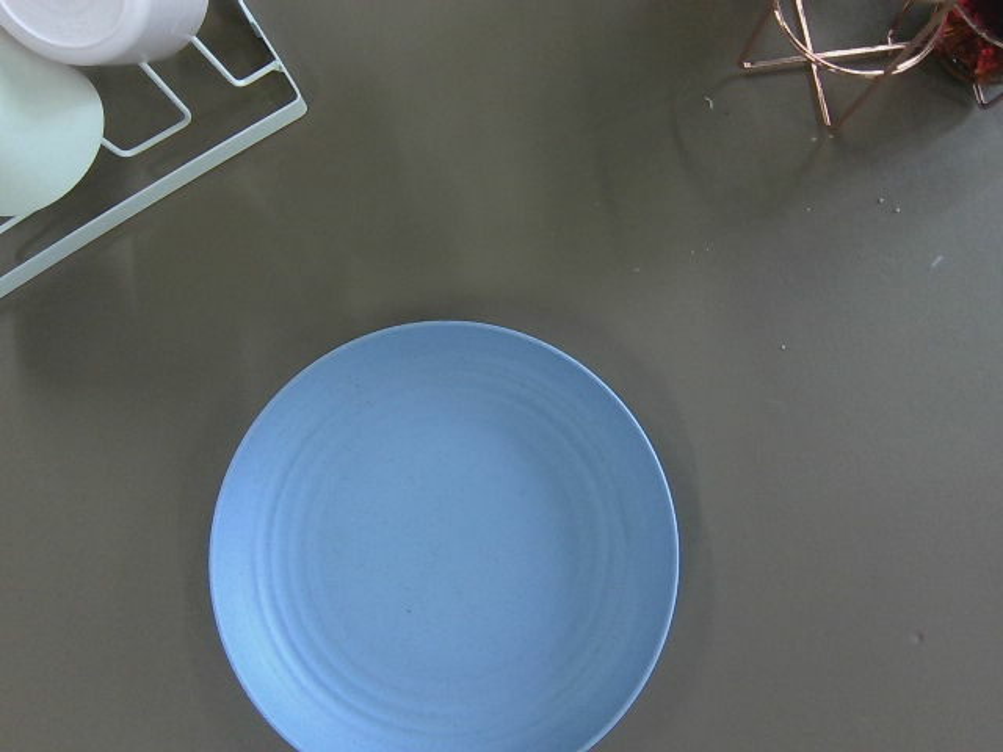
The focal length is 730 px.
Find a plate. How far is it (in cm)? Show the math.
Pixel: (444, 544)
Edges: (210, 536), (676, 536)
Size in pixels = 676 - 210 = 466 px
Actual size: about 22.6 cm
Distance from the camera = focal length * actual size / size in pixels = 730 * 22.6 / 466 = 35.4 cm
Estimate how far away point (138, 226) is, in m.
0.400
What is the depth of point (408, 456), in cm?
38.1
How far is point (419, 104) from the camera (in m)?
0.408
